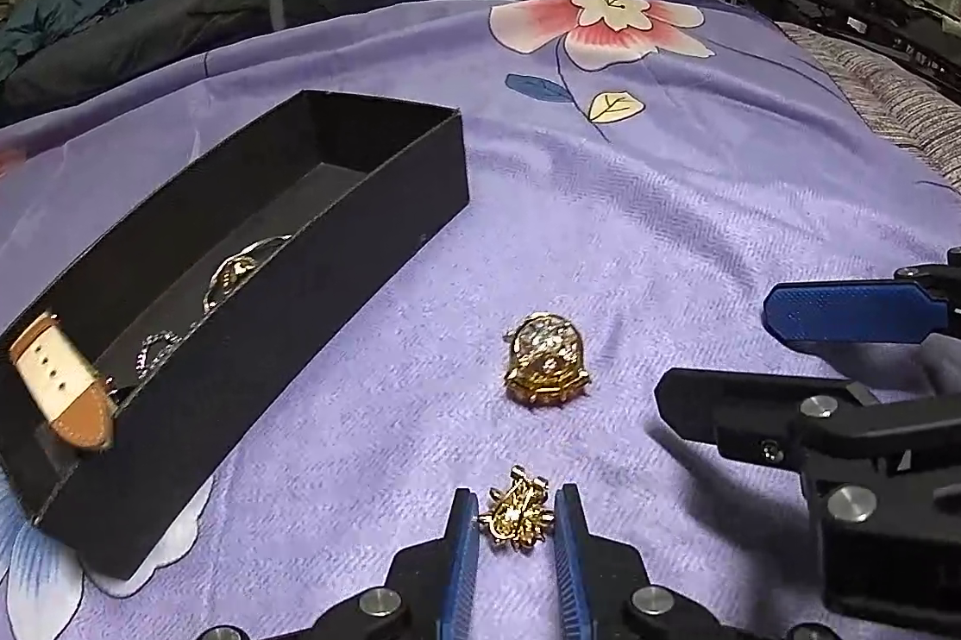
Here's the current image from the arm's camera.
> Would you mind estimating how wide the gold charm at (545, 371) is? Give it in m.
0.020 m
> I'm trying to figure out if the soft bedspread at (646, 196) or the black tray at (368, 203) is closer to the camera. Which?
the black tray
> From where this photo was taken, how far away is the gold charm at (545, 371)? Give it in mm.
146 mm
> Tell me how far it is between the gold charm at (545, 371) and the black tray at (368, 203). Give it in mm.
79 mm
